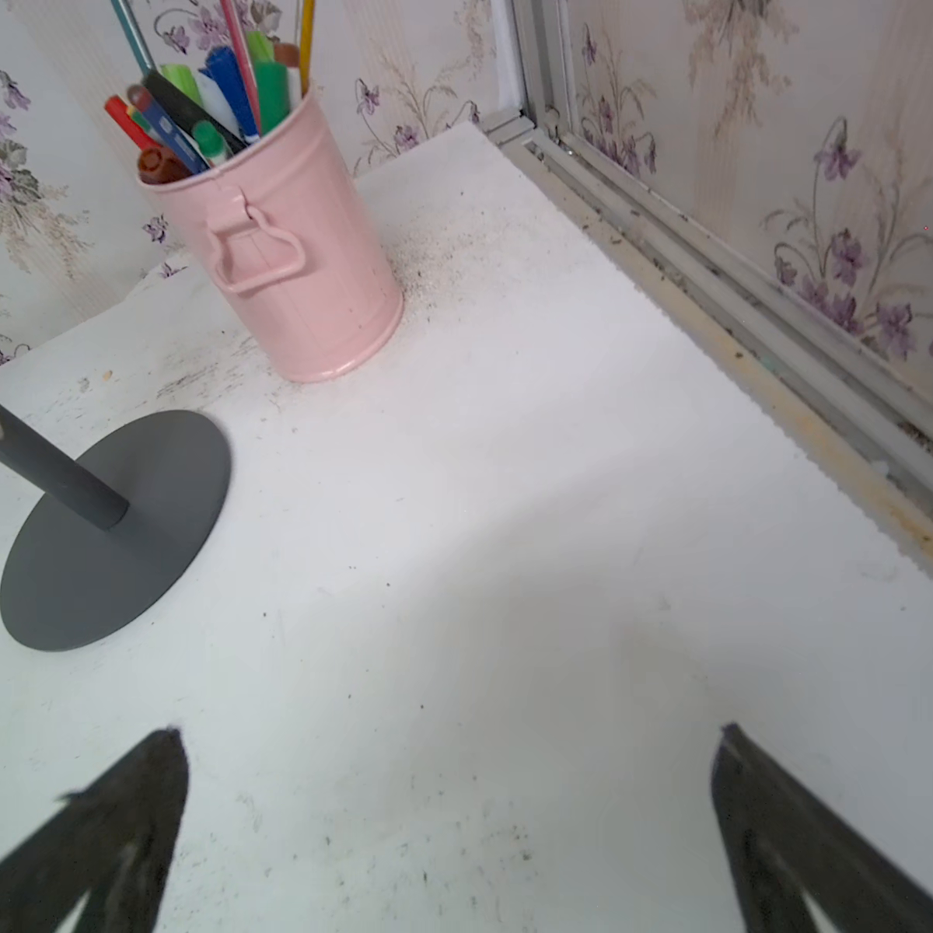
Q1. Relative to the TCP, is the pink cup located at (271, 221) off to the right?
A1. nope

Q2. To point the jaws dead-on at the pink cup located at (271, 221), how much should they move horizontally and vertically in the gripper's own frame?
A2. left 79 mm / up 73 mm

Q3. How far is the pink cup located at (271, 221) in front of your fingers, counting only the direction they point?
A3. approx. 195 mm

